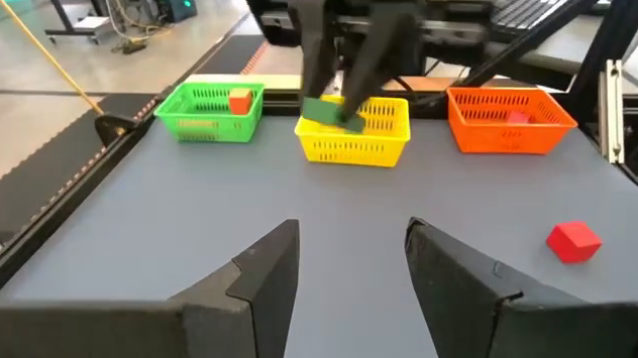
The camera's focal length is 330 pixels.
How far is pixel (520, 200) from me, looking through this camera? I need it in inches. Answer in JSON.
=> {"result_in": 15.8}
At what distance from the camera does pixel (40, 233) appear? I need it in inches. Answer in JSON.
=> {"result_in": 15.1}
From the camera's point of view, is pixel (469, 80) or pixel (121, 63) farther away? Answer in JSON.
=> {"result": "pixel (121, 63)"}
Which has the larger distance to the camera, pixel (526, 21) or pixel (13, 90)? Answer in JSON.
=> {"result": "pixel (13, 90)"}
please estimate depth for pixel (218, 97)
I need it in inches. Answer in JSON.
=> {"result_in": 22.8}
